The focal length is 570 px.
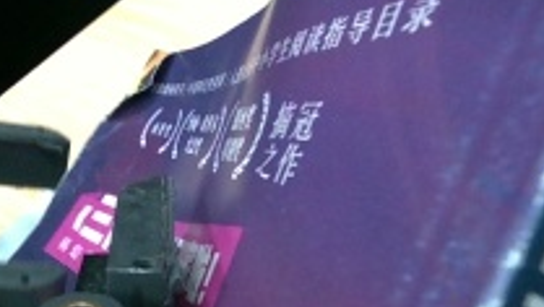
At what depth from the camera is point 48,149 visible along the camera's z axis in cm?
19.7

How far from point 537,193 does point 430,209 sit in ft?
0.03

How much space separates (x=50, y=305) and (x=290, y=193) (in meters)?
0.04

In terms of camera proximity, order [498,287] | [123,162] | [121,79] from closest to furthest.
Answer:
1. [498,287]
2. [123,162]
3. [121,79]

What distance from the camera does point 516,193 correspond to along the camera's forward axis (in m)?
0.05

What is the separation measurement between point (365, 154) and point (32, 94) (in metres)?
0.33

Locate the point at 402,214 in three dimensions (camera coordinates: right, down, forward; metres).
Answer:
(0.013, 0.006, 0.060)

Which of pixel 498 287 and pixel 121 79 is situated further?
pixel 121 79

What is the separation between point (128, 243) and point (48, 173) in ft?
0.43

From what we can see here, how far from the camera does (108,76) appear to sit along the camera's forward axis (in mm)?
336

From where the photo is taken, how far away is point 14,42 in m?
1.29

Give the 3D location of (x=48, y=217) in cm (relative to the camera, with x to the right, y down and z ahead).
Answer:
(-8.0, 2.3, 19.2)

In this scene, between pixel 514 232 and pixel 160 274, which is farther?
pixel 160 274

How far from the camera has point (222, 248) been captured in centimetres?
9.0

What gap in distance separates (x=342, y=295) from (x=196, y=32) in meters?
0.30

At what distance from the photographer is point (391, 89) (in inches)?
2.72

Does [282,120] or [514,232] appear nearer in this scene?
[514,232]

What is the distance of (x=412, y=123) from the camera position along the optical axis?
0.06 metres

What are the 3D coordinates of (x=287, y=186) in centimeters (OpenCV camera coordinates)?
(0.2, 0.5, 8.0)

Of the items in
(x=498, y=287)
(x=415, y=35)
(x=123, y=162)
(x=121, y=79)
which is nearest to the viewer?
(x=498, y=287)

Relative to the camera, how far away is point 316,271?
6.7cm

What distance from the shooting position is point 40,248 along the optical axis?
18.4 centimetres
